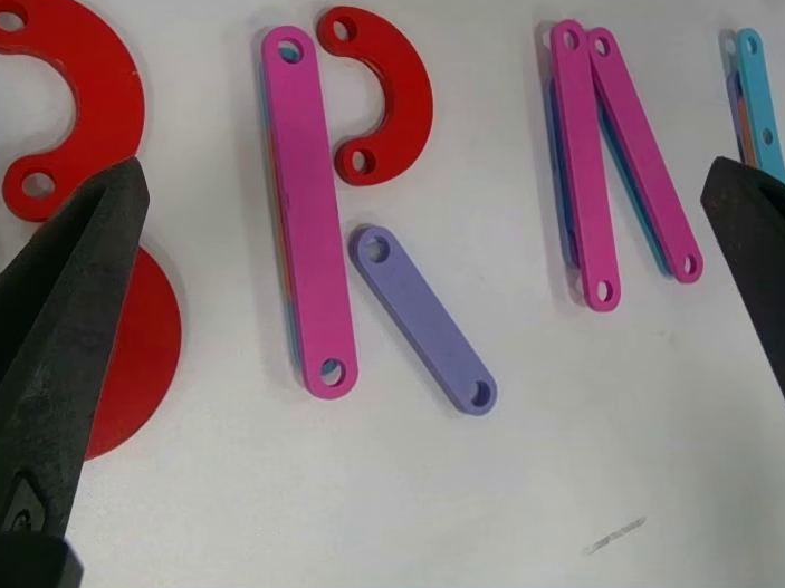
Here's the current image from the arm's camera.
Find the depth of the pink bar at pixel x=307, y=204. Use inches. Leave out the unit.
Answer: 9.9
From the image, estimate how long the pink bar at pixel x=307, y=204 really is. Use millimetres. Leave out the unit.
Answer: 130
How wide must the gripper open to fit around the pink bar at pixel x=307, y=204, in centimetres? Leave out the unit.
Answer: 2.1
